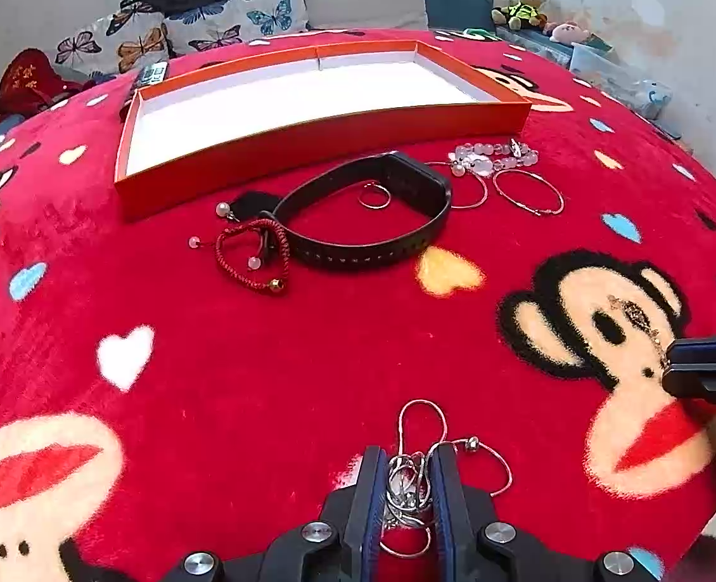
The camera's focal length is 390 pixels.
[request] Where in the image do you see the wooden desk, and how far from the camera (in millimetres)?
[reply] There isn't a wooden desk in this view.
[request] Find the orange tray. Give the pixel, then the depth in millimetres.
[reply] (x=320, y=133), 225 mm
